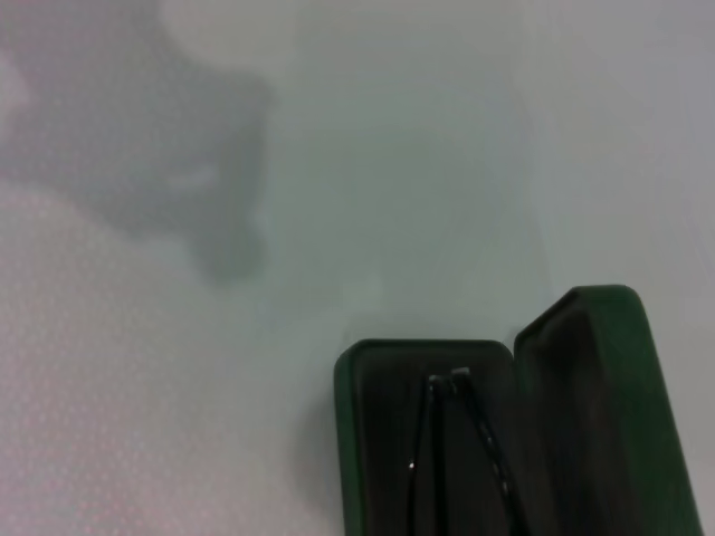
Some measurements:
What's the z-distance of the spot at pixel x=289, y=314 from the camera?
a) 15.3 cm b) 10.7 cm c) 21.9 cm d) 31.2 cm
c) 21.9 cm
Depth comparison between the spot at pixel x=422, y=173 and the spot at pixel x=5, y=343: which is farther?
a) the spot at pixel x=5, y=343 b) the spot at pixel x=422, y=173
b) the spot at pixel x=422, y=173
Tell me how much more distant the spot at pixel x=381, y=135 is than the spot at pixel x=206, y=376.
a) 9.5 cm b) 5.2 cm
b) 5.2 cm
How much distance separates the camera from the spot at pixel x=101, y=166?
a) 21.3 cm b) 30.5 cm c) 43.6 cm d) 14.9 cm
a) 21.3 cm
what is distance of the spot at pixel x=55, y=518 to the camera
a) 17.8 cm b) 28.6 cm
a) 17.8 cm
